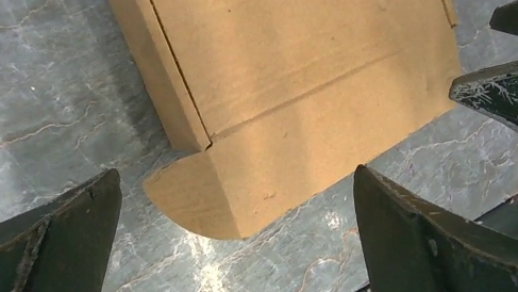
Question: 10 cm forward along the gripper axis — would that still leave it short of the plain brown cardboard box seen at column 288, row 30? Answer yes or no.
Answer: no

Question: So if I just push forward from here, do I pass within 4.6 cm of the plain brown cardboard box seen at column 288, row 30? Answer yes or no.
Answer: yes

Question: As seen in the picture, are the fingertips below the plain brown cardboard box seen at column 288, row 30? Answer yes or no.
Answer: yes

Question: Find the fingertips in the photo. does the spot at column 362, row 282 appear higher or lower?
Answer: lower

